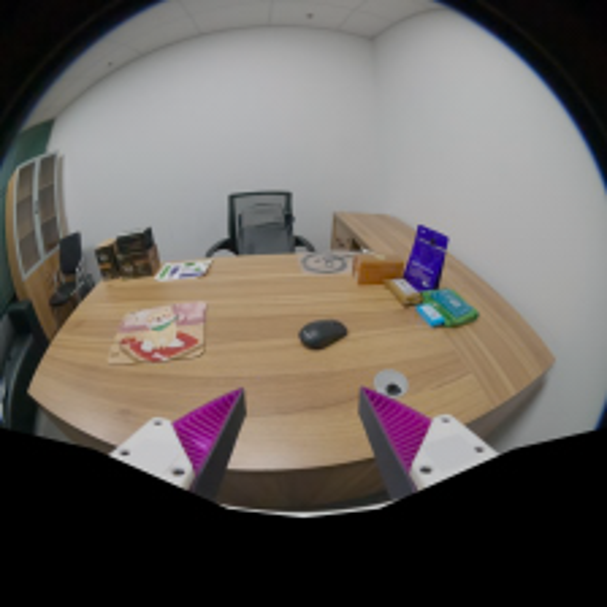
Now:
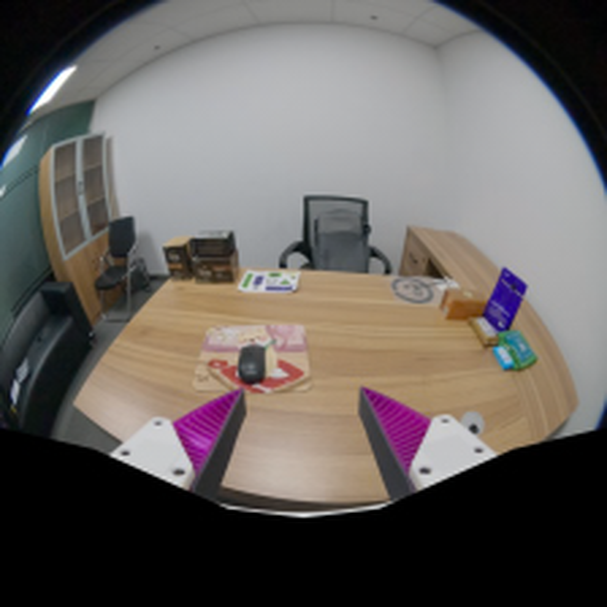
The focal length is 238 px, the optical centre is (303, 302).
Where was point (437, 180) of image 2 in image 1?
[366, 167]
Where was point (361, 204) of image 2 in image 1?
[285, 196]
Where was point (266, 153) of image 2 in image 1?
[197, 158]
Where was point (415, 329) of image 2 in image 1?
[321, 295]
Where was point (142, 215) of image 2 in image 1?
[88, 230]
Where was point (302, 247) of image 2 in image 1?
[228, 244]
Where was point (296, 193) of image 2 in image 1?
[223, 194]
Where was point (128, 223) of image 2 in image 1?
[75, 239]
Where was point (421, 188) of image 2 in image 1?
[349, 176]
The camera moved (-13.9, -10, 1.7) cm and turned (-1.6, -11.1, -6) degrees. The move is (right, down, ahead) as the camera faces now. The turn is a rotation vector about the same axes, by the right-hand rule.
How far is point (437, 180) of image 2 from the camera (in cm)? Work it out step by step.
In image 1: (366, 167)
Lens distortion: too large to triangulate
Depth ≈ 150.5 cm
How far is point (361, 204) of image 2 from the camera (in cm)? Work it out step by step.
In image 1: (285, 196)
Lens distortion: too large to triangulate
Depth ≈ 141.2 cm
